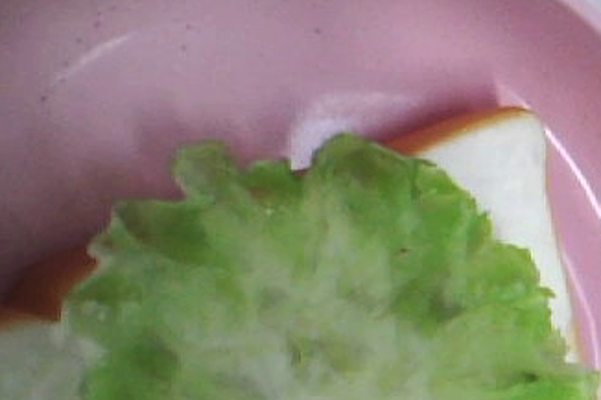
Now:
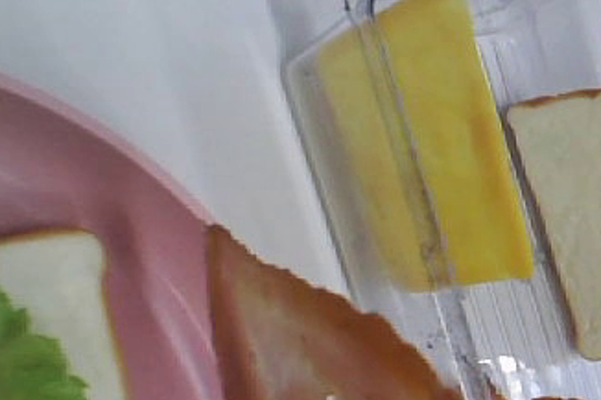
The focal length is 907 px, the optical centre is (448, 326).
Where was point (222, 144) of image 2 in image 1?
out of view
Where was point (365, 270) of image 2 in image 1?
out of view
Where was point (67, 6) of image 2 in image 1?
out of view
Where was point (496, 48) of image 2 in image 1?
out of view
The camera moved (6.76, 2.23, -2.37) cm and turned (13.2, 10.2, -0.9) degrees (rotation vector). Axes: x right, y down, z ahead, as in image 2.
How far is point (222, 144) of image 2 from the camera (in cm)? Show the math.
In image 1: out of view, so can't triangulate
Depth ≈ 27.2 cm
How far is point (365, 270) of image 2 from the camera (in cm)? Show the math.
In image 1: out of view, so can't triangulate
Depth ≈ 29.7 cm
